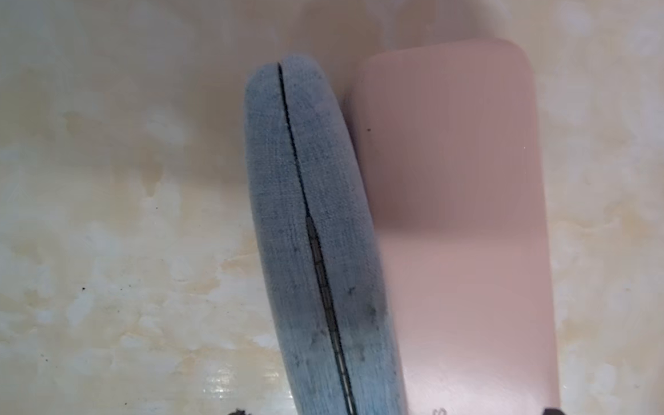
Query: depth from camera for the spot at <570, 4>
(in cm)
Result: 14.8 centimeters.
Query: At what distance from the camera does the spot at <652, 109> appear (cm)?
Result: 15.3 centimeters.
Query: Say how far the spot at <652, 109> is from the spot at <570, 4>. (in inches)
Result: 2.3 inches.
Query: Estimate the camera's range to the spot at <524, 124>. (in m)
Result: 0.126 meters.
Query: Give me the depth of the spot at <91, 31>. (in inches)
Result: 6.1 inches.
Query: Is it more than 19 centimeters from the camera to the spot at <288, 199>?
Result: No.
